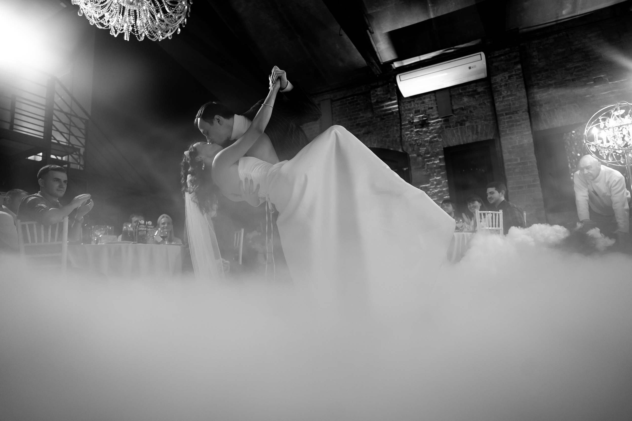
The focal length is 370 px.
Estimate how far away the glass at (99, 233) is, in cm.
340.0
